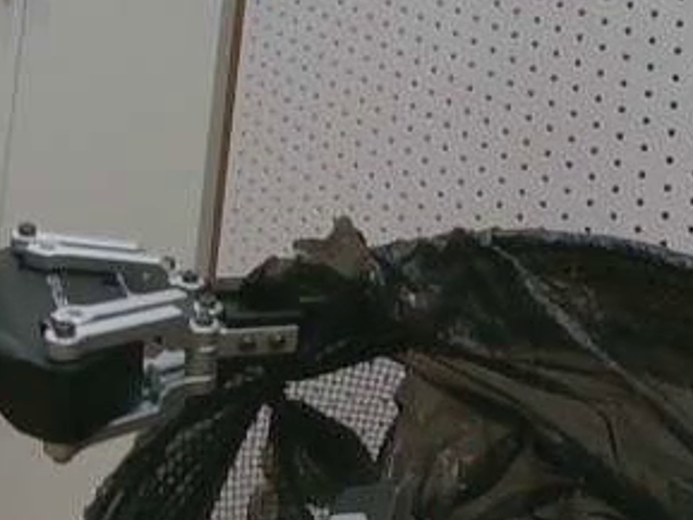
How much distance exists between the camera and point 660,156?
0.504 m

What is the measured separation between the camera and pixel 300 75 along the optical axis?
73.3 cm

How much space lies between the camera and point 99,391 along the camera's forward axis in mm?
282

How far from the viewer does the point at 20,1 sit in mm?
1137

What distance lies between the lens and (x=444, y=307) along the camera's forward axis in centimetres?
32.5

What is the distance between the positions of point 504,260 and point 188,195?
0.579 meters

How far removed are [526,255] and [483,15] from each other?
334mm

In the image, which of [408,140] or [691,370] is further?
[408,140]

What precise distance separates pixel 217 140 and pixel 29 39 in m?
0.370

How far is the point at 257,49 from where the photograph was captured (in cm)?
77.4

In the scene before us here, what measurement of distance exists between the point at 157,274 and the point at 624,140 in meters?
0.300

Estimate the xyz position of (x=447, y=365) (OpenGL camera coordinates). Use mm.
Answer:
(36, -37, -329)

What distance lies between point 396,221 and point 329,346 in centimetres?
32.1

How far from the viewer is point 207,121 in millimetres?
857

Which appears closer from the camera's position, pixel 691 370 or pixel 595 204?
pixel 691 370

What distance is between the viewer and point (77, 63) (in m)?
1.028

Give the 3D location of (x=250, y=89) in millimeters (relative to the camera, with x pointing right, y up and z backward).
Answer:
(-74, 135, -776)

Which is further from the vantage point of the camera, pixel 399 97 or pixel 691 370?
pixel 399 97

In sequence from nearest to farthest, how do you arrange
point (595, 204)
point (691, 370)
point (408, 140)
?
point (691, 370)
point (595, 204)
point (408, 140)

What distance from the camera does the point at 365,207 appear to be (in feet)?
2.189

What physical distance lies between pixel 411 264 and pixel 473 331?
3.2 centimetres

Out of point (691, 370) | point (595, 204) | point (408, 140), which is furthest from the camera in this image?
point (408, 140)

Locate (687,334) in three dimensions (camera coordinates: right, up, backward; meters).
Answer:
(0.109, -0.024, -0.288)
